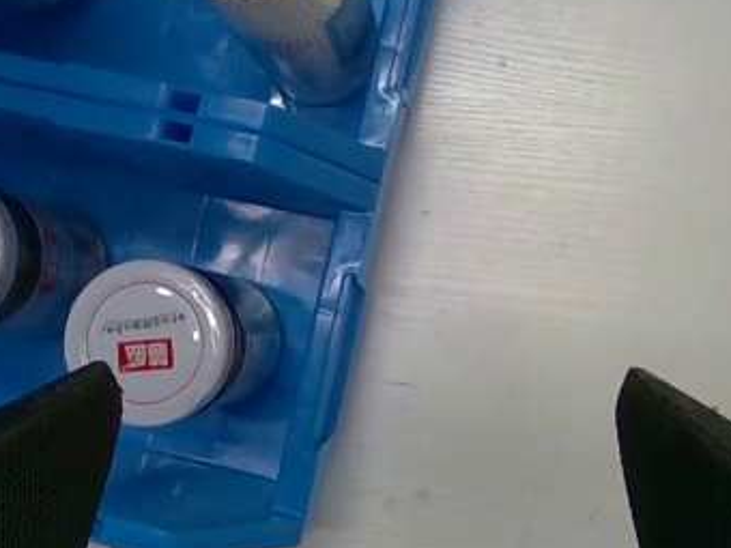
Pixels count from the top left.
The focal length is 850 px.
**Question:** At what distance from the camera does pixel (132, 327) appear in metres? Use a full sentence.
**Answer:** The distance between the lens and pixel (132, 327) is 0.309 metres.

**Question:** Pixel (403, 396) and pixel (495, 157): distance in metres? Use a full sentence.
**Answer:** Taking depth into account, pixel (403, 396) and pixel (495, 157) are 0.120 metres apart.

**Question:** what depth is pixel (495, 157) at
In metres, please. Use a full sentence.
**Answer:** Relative to the camera, pixel (495, 157) sits at a depth of 0.395 metres.

